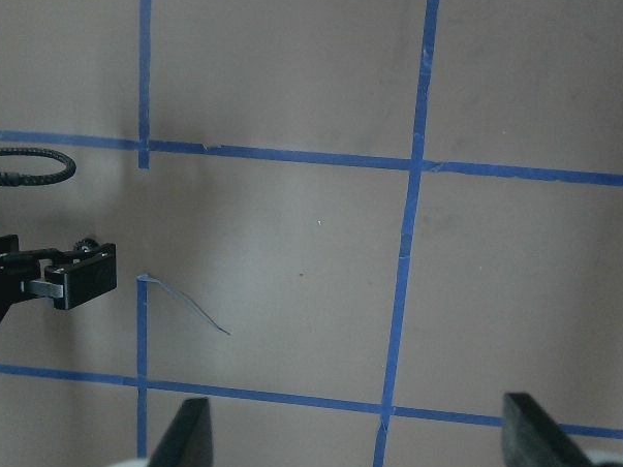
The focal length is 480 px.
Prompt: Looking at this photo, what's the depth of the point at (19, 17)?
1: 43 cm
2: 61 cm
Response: 1

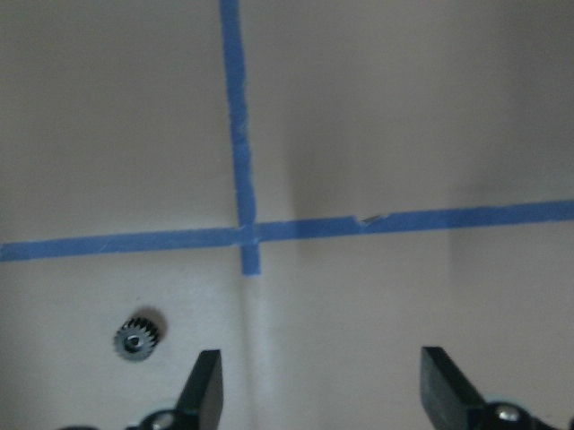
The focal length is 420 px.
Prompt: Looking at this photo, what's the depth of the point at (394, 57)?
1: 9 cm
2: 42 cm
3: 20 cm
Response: 3

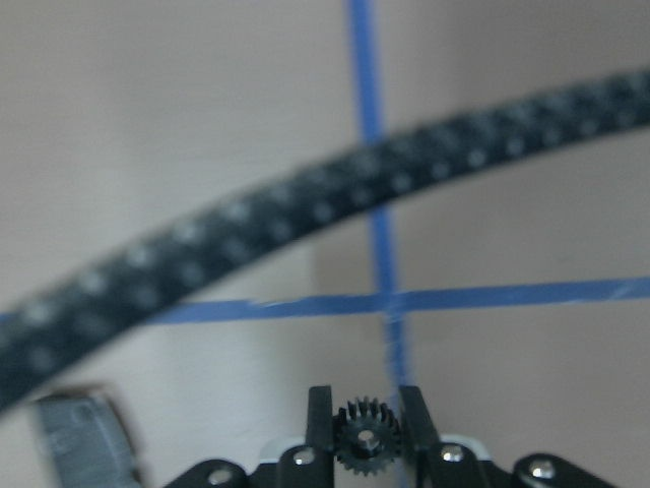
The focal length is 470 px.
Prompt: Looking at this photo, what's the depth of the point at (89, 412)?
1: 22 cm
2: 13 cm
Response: 1

